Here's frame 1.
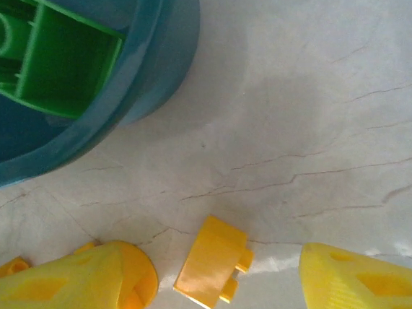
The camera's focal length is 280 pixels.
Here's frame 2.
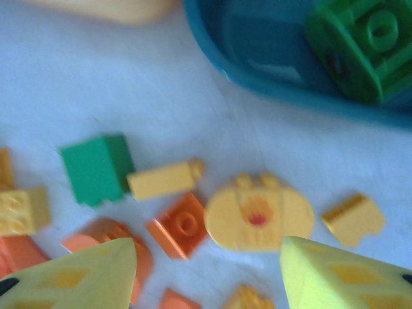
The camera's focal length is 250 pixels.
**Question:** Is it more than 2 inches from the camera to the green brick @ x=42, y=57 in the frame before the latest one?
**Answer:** Yep

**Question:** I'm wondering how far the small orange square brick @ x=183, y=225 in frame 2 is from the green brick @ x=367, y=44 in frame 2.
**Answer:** 6 inches

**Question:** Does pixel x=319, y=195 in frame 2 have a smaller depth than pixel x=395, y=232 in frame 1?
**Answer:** Nope

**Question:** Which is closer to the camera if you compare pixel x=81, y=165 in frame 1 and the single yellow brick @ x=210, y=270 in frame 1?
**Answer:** The single yellow brick @ x=210, y=270 in frame 1

